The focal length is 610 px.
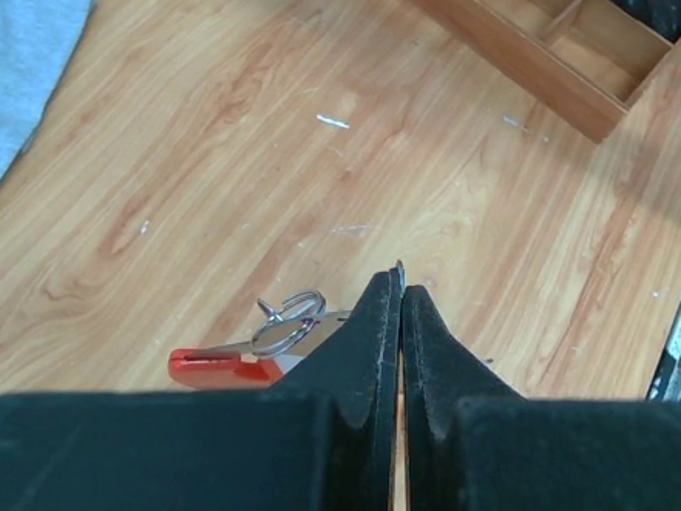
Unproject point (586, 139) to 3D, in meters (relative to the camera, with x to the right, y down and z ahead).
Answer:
(0.201, -0.095, 0.471)

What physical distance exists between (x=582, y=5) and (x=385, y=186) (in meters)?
0.24

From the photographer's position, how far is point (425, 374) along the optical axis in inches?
3.40

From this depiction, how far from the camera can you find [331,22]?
498mm

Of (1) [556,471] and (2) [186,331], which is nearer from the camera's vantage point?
(1) [556,471]

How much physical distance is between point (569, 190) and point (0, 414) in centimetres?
46.4

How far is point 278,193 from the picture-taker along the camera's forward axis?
1.435 feet

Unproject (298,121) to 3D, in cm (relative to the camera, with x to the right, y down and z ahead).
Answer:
(-3.1, -10.3, 46.1)

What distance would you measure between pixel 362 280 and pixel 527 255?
123mm

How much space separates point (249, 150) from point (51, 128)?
139 millimetres

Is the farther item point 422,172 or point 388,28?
point 388,28

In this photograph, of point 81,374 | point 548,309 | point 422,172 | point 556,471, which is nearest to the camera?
point 556,471

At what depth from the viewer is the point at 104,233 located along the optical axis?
42.0 cm

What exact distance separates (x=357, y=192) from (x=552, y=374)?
18.6 cm

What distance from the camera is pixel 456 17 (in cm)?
48.3

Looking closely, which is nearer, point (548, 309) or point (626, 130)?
point (548, 309)

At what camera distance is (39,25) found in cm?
46.5

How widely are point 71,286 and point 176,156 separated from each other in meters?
0.11

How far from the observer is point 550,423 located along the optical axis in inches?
1.30

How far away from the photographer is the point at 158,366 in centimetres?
39.1

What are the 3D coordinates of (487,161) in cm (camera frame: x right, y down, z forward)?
(11.4, -7.3, 45.8)

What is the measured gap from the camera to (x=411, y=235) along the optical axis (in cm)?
43.1

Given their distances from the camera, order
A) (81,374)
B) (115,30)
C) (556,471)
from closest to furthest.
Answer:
(556,471), (81,374), (115,30)
